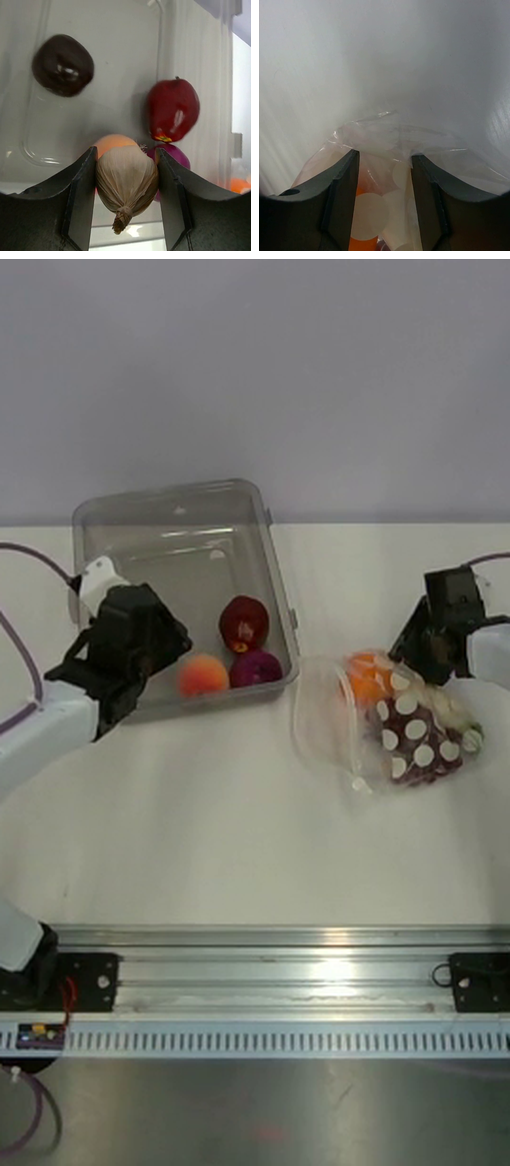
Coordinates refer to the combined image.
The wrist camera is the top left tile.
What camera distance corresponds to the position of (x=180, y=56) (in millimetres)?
365

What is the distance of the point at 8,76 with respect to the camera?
236 millimetres

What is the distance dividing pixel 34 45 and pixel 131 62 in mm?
137

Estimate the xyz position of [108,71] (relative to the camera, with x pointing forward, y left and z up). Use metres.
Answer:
(0.296, 0.024, 0.078)

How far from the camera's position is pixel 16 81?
0.784 feet

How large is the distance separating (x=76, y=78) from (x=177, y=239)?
0.184 meters

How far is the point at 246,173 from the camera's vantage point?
41.6cm

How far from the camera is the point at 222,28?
429 millimetres

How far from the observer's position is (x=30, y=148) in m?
0.239

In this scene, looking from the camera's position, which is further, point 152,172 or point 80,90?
point 80,90

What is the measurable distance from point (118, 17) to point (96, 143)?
0.659 feet

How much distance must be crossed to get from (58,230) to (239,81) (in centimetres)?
47.7

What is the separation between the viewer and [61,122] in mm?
259

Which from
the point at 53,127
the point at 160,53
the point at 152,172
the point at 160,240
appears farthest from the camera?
the point at 160,53

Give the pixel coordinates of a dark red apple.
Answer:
(173,108)

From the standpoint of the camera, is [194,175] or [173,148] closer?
[194,175]

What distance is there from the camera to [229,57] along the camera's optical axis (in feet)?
1.409

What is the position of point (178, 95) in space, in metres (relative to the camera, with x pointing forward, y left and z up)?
(0.259, -0.068, 0.038)
